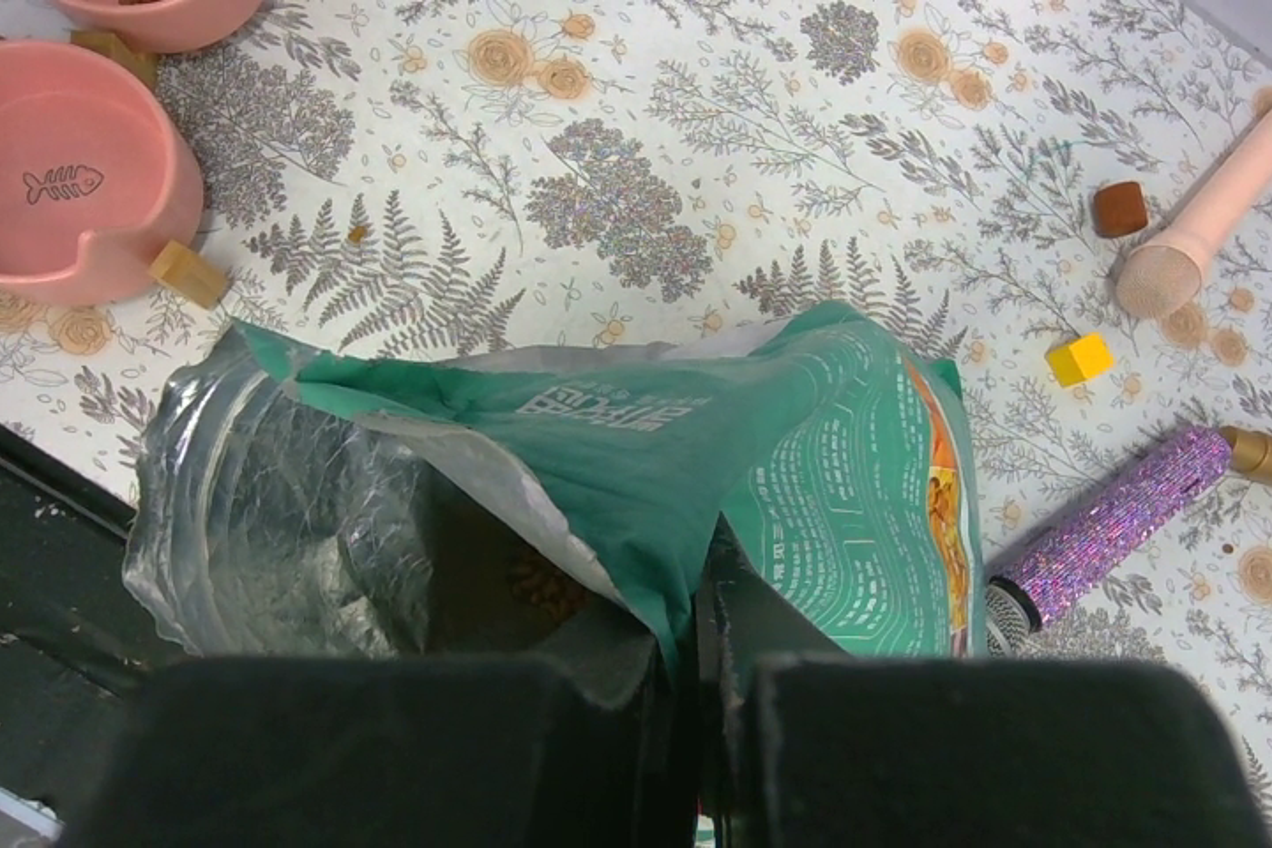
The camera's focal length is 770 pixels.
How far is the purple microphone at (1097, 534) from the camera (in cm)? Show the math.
Physical size ≈ 3.8 cm
Opposite edges: (1077, 510), (1119, 560)
Size in pixels = √((1119 - 1077)² + (560 - 510)²) = 65 px
Depth = focal length · physical size / size in pixels = 770 · 3.8 / 65 = 45.0 cm
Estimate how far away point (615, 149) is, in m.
0.48
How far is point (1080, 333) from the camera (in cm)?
52.3
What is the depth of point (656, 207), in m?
0.48
